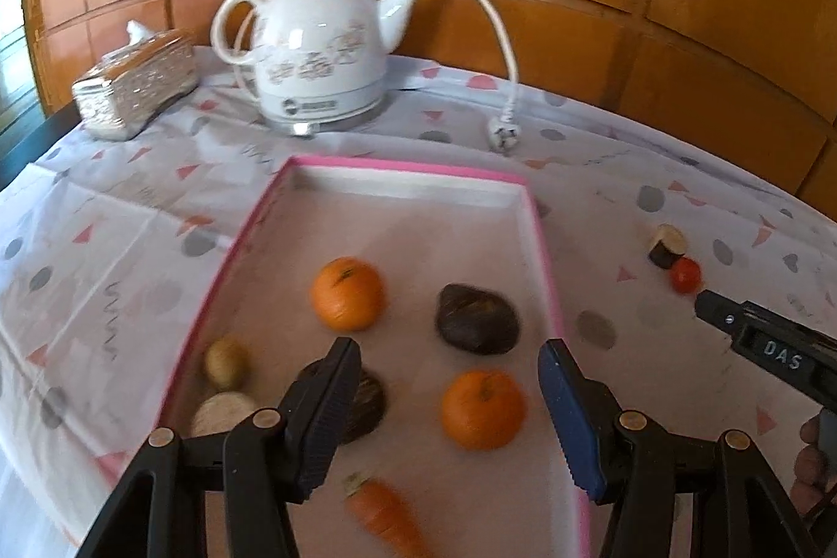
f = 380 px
Question: Set the gripper width for the dark round fruit at pixel (473, 319): how wide is it?
1: 73 millimeters 2: 118 millimeters 3: 45 millimeters 4: 28 millimeters
Answer: 3

Question: Please compare the white teapot and the orange fruit at pixel (483, 408) and say which is nearer to the camera.
1: the orange fruit 2: the white teapot
Answer: 1

